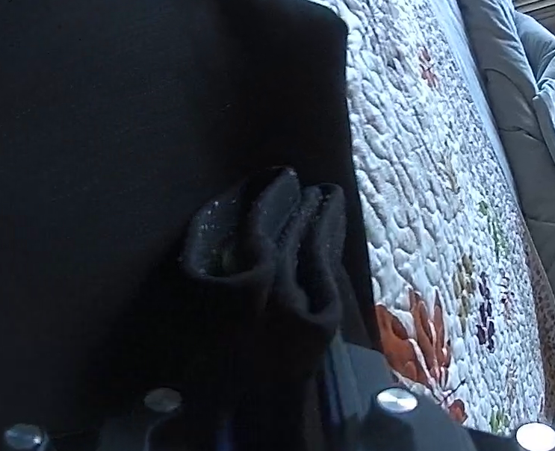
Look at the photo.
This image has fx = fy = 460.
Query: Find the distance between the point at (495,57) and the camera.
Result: 35.4 inches
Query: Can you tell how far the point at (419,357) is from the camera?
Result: 11.3 inches
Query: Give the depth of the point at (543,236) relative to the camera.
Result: 31.5 inches
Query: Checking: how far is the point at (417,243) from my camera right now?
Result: 12.4 inches
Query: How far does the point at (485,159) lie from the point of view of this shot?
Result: 25.4 inches
